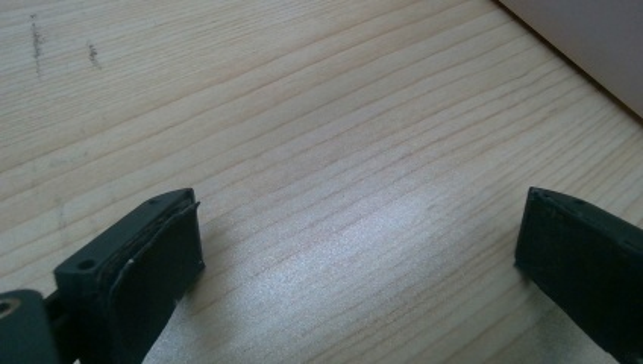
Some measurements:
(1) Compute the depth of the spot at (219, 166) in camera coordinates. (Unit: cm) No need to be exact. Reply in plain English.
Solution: The depth of the spot at (219, 166) is 12 centimeters.
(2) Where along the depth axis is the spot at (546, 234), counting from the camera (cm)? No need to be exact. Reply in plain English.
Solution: Relative to the camera, the spot at (546, 234) sits at a depth of 8 centimeters.
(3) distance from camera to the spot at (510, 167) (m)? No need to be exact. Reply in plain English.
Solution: From the lens, the spot at (510, 167) is about 0.12 meters away.
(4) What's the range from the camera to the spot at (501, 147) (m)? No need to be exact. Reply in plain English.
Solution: The spot at (501, 147) lies at roughly 0.12 meters from the camera.
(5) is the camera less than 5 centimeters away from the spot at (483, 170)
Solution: No
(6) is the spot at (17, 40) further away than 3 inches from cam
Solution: Yes
